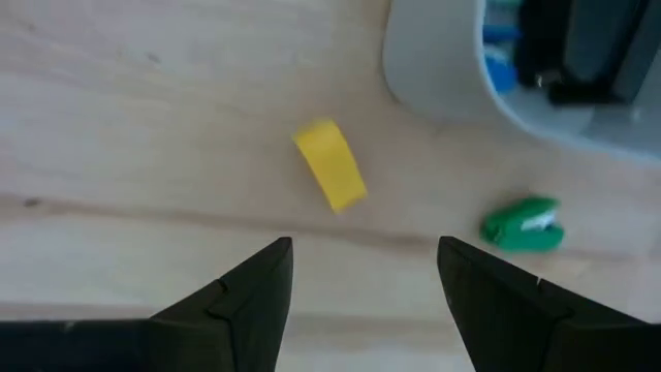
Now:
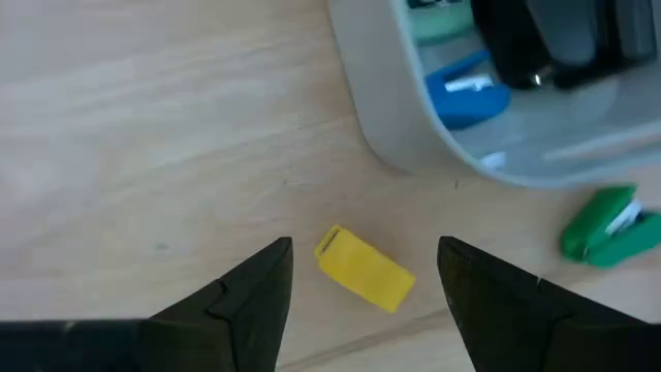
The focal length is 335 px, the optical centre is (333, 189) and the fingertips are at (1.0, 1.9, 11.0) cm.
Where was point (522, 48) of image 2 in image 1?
[542, 47]
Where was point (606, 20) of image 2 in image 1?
[617, 55]
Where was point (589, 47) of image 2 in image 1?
[595, 69]
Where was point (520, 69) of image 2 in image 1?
[532, 62]
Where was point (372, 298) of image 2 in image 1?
[328, 188]
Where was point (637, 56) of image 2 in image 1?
[620, 95]
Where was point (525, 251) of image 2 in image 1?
[453, 216]
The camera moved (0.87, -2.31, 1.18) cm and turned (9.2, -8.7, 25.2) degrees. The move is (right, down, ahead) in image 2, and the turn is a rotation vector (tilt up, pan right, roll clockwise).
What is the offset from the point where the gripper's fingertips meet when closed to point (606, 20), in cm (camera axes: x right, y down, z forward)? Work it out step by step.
Same point in image 1: (617, 55)
Lens distortion: small
Without the rotation = (617, 55) rotated by (-9.2, 8.7, -25.2) degrees = (604, -22)
Shift in y = -22 - 20 = -42 px
Pixels from centre = -22 - 189 = -211 px
Depth = (focal length * move down - pixels from centre * move ahead) / shift = (335 * (-2.31) - (-211) * 1.18) / (-42) = (-773.85 - (-248.98)) / (-42) = -524.87 / (-42) = 12.5 cm
Right of the camera = (x - centre x) * depth / focal length = (606 - 333) * 12.5 / 335 = 10.2 cm
Down from the camera = (y - centre y) * depth / focal length = (20 - 189) * 12.5 / 335 = -6.3 cm
From the fingertips = (right, down, depth) - fingertips = (10.2, -6.3, 12.5) - (1.0, 1.9, 11.0) = (9.2, -8.2, 1.5) cm
Between the fingers? no
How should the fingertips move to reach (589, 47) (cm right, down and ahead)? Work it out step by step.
Same point in image 1: (595, 69)
Lens distortion: small
Without the rotation = (595, 69) rotated by (-9.2, 8.7, -25.2) degrees = (590, 1)
Shift in y = 1 - 47 = -46 px
Pixels from centre = 1 - 189 = -188 px
Depth = (focal length * move down - pixels from centre * move ahead) / shift = (335 * (-2.31) - (-188) * 1.18) / (-46) = (-773.85 - (-221.84)) / (-46) = -552.01 / (-46) = 12.0 cm
Right of the camera: about 9.3 cm
Down from the camera: about -5.2 cm
From the fingertips = (right, down, depth) - fingertips = (9.3, -5.2, 12.0) - (1.0, 1.9, 11.0) = (8.3, -7.1, 1.0) cm
Between the fingers? no
